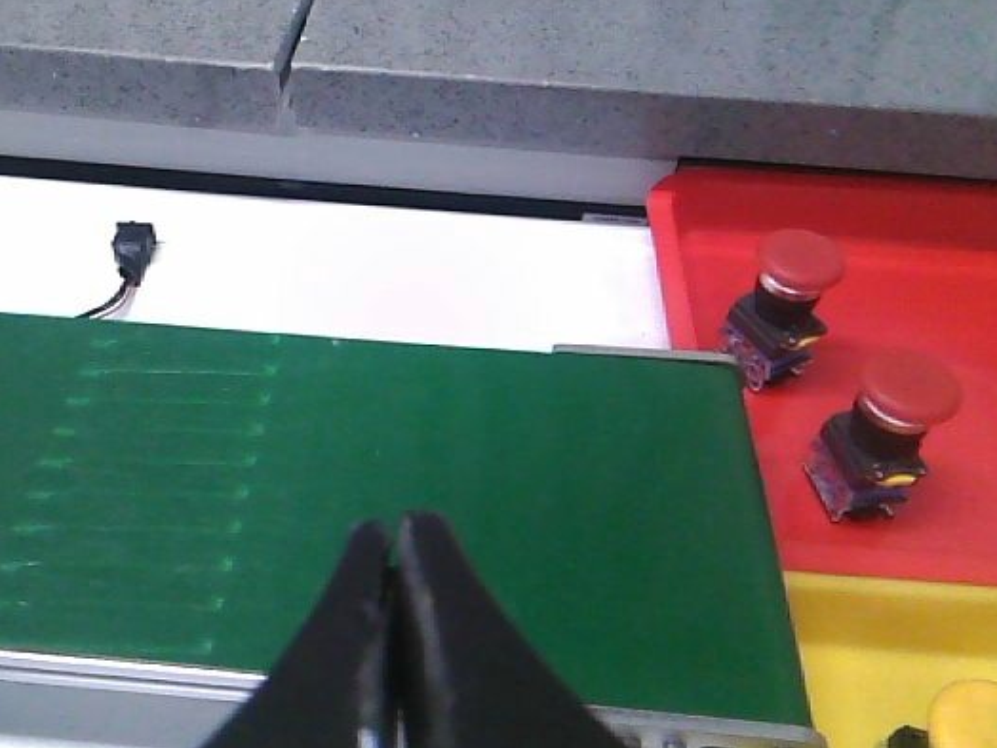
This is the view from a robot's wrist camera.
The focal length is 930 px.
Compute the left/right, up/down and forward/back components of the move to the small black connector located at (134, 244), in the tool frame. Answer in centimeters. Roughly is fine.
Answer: Left: 15 centimeters, then down: 6 centimeters, then forward: 41 centimeters
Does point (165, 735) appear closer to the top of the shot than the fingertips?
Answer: No
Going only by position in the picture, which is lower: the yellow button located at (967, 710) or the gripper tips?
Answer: The yellow button located at (967, 710)
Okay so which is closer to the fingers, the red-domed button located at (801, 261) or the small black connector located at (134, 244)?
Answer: The red-domed button
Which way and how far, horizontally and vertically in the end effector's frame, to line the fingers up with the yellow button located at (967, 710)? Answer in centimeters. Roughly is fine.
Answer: Right: 17 centimeters, then down: 13 centimeters
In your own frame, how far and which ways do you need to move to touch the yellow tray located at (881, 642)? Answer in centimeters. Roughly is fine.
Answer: Right: 19 centimeters, then down: 17 centimeters, then forward: 21 centimeters
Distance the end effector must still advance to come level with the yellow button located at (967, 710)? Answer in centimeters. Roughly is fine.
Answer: About 13 centimeters
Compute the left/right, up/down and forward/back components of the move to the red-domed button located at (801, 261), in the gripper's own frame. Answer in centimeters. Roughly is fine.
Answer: Right: 18 centimeters, then down: 5 centimeters, then forward: 31 centimeters
